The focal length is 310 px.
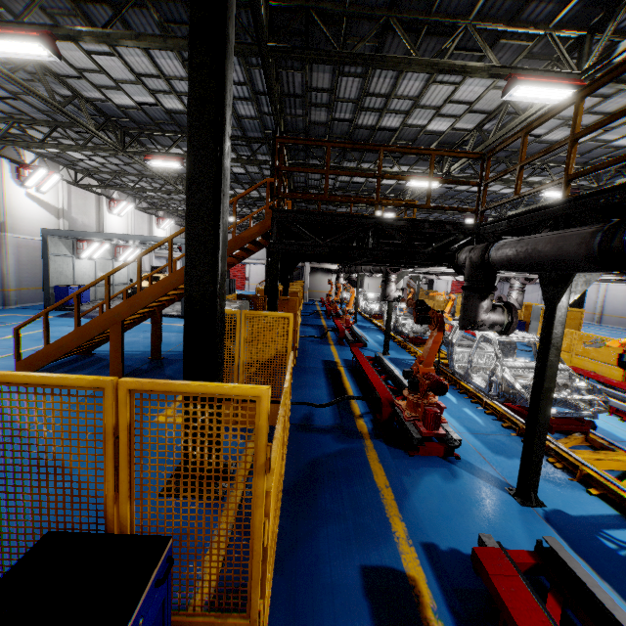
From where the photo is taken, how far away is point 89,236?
17.3 meters

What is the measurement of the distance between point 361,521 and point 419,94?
1219cm

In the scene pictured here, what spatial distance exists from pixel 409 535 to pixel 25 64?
1533 cm

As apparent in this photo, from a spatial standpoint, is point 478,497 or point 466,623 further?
point 478,497

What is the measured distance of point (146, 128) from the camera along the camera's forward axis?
47.5 feet

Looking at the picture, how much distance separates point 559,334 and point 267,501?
423 cm

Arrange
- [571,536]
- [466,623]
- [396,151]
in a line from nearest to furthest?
[466,623] → [571,536] → [396,151]

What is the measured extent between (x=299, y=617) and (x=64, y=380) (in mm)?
2801

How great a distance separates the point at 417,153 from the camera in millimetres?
5965

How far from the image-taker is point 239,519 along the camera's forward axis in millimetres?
3797

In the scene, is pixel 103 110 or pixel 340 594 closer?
pixel 340 594

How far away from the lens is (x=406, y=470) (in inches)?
197

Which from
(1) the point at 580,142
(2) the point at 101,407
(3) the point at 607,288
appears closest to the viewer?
(2) the point at 101,407

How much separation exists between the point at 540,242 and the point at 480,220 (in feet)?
8.46

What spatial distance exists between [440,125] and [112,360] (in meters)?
14.0

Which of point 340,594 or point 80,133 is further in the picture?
point 80,133

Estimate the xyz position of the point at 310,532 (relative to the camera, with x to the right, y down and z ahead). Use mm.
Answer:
(-29, 2583, 3682)

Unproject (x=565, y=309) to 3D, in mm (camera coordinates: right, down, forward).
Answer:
(3323, -45, 4113)

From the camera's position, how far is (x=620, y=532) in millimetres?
4008

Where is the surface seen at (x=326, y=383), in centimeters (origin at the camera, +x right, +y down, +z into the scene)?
(37, 199, 877)

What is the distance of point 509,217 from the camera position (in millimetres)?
5180

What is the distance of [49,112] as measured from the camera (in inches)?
528

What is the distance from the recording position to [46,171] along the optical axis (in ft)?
59.5
